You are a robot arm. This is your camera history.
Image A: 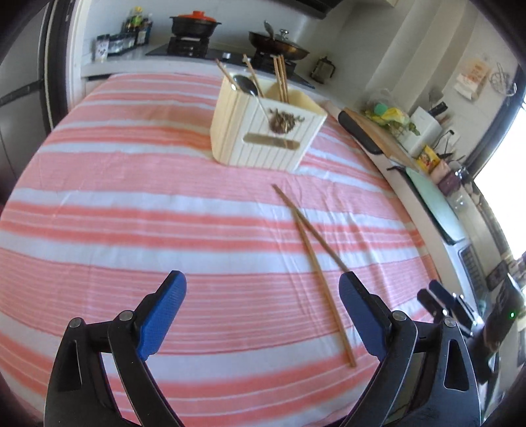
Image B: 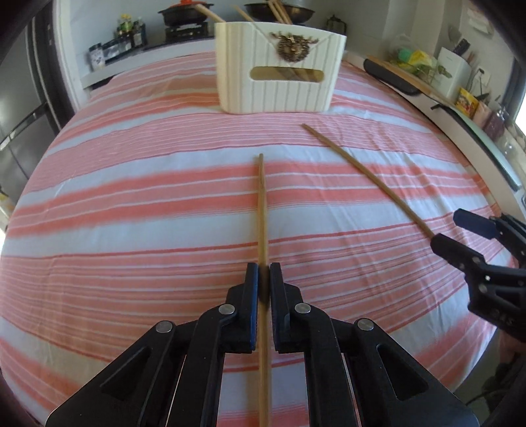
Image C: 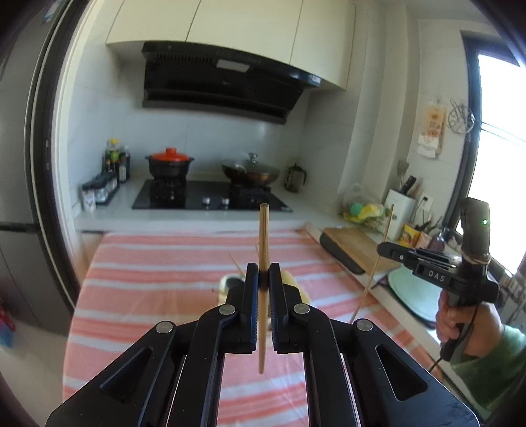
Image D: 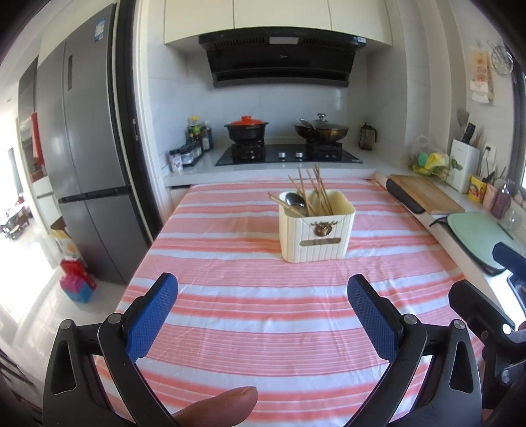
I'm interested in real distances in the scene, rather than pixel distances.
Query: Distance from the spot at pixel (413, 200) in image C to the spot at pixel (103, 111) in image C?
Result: About 167.7 centimetres.
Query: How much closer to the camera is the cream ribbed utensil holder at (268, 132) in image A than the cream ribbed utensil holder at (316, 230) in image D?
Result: 13.3 centimetres.
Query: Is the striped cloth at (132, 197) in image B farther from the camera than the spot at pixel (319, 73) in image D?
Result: Nope.
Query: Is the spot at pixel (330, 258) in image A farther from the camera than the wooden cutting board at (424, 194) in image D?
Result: Nope.
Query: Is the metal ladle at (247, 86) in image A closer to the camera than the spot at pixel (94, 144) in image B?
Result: Nope.
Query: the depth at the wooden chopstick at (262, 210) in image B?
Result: About 15.3 centimetres.
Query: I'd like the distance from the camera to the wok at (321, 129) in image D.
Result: About 93.2 centimetres.
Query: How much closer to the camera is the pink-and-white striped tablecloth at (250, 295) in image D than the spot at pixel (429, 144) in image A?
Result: 33.8 centimetres.
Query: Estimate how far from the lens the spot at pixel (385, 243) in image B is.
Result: About 14.4 centimetres.
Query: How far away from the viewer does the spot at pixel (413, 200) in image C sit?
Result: About 86.3 centimetres.
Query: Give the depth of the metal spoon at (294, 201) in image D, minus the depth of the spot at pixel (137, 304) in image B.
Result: 39.1 centimetres.
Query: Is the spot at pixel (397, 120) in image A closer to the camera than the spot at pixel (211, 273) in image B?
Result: Nope.
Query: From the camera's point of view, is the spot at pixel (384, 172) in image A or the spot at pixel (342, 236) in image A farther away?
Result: The spot at pixel (384, 172) in image A.
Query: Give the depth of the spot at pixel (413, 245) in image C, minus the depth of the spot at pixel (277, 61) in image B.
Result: 67.6 centimetres.
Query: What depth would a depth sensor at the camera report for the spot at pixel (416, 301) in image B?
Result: About 11.4 centimetres.
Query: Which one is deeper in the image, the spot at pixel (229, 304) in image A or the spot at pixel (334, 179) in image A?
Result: The spot at pixel (334, 179) in image A.
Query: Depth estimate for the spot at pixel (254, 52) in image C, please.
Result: About 69.4 centimetres.
